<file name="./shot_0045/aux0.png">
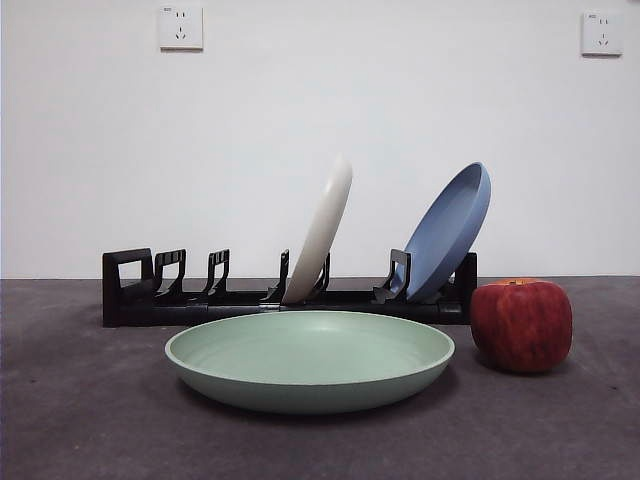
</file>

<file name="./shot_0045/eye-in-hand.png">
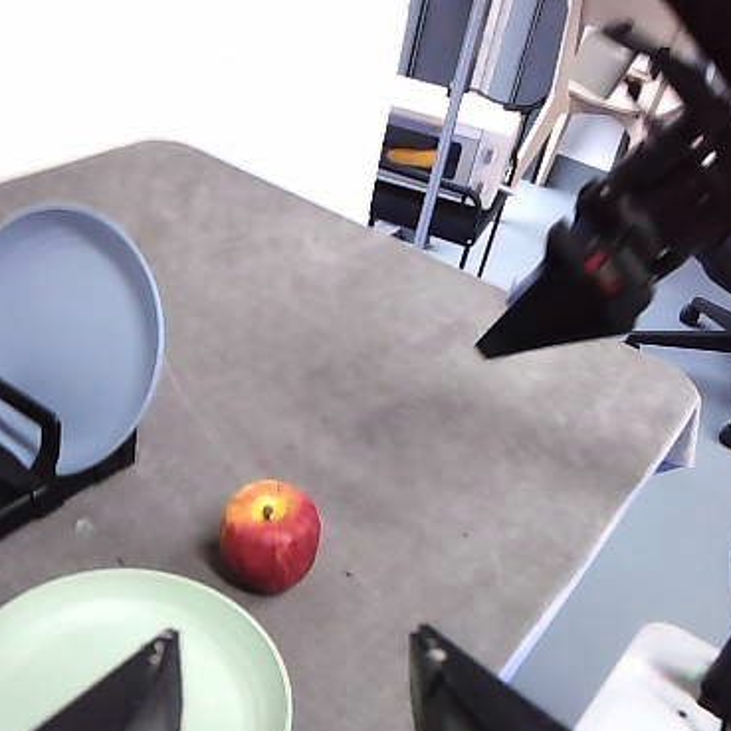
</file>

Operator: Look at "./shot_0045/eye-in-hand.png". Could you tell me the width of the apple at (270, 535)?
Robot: Approx. 69 millimetres
